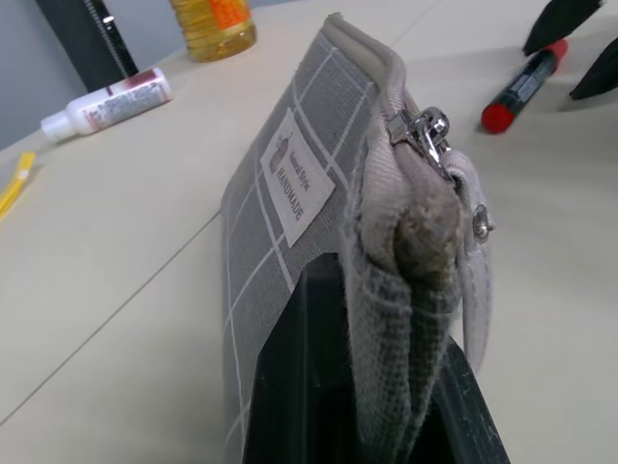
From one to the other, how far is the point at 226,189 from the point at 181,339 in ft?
0.348

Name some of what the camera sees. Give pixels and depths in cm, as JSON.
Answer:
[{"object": "small white label", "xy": [298, 179], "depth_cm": 14.5}]

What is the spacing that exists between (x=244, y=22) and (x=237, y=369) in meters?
0.529

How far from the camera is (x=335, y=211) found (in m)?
0.119

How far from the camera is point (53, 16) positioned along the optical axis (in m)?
0.817

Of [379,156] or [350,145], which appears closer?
[379,156]

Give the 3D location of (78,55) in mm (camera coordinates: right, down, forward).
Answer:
(-498, -382, 868)

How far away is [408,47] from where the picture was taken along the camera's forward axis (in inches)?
15.94

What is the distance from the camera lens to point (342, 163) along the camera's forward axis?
122mm

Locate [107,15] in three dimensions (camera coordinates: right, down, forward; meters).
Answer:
(-0.405, -0.436, 0.807)

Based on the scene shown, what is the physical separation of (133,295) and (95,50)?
83.2cm

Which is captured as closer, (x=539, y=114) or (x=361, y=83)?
(x=361, y=83)

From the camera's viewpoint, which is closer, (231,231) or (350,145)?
(350,145)

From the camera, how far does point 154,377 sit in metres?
0.175

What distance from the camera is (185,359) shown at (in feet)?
0.585

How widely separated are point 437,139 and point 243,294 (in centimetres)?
10.7

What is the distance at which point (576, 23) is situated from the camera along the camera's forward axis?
0.846 feet

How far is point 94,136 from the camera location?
451 millimetres
